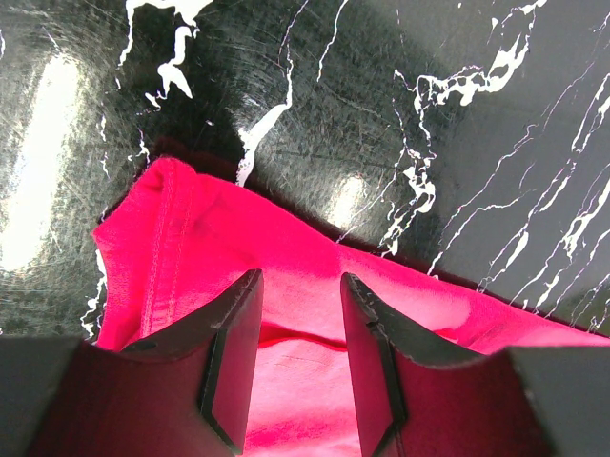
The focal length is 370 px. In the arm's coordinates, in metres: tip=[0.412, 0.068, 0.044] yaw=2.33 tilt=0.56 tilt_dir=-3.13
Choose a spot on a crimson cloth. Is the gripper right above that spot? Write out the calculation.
Crimson cloth: pixel (187, 230)
Spot straight below the gripper: (293, 268)
Offset right in the picture ~ -0.039 m
Offset up in the picture ~ 0.022 m
Picture right, in the arm's axes = (cos(yaw), sin(yaw)) = (cos(2.33), sin(2.33)) = (-0.688, 0.725)
Picture up, in the arm's axes = (-sin(yaw), cos(yaw)) = (-0.725, -0.688)
Move = offset right * picture right + offset up * picture up = -0.039 * (-0.688, 0.725) + 0.022 * (-0.725, -0.688) = (0.011, -0.043) m
Goal = tip + move = (0.412, 0.068) + (0.011, -0.043) = (0.423, 0.025) m
Length of the move = sqrt(0.011**2 + (-0.043)**2) = 0.044 m
Lined up (within 0.02 m)? 0.044 >= 0.02, so no
